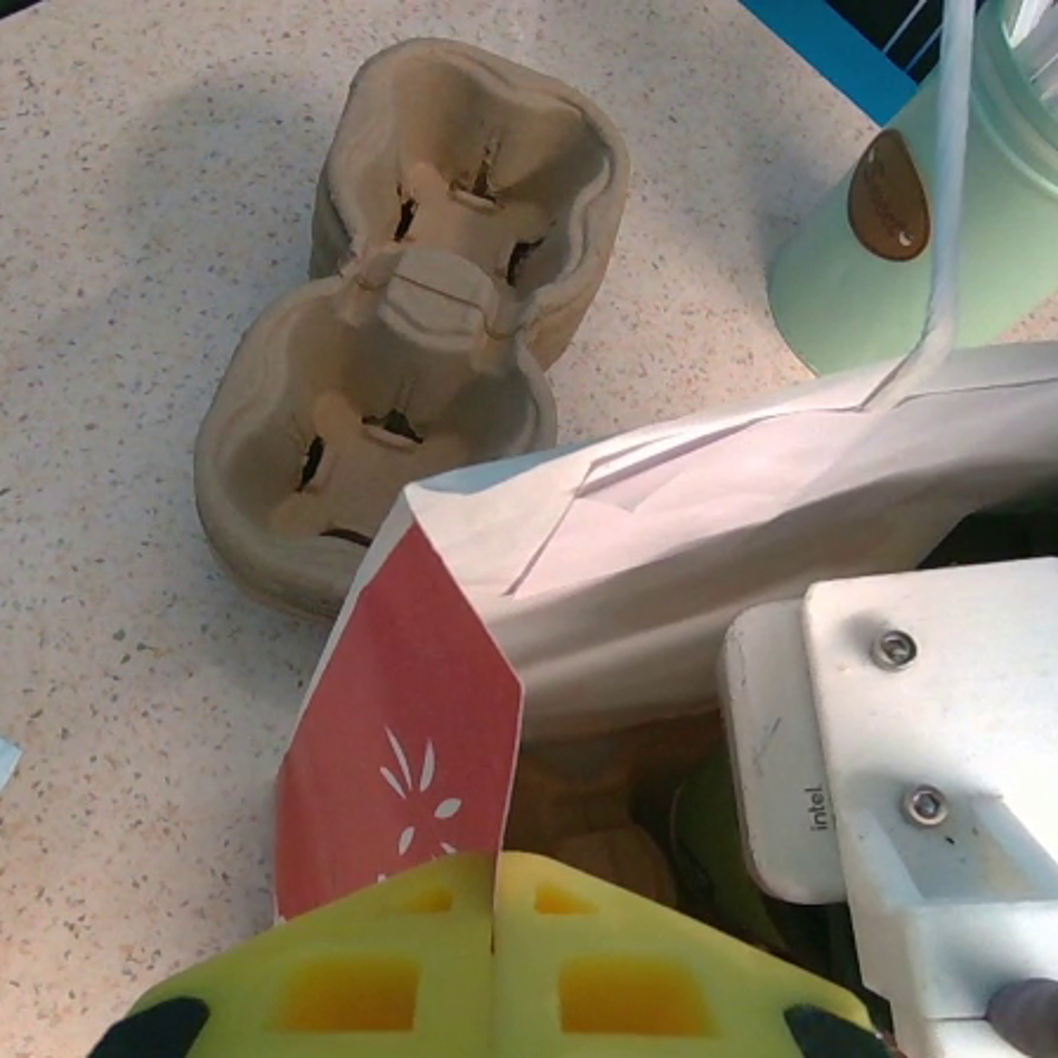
Input: To grasp the brown pulp cup carrier seen at 473,183, what opening width is needed? Answer in a sentence.
Output: I'd put it at 0.089 metres.
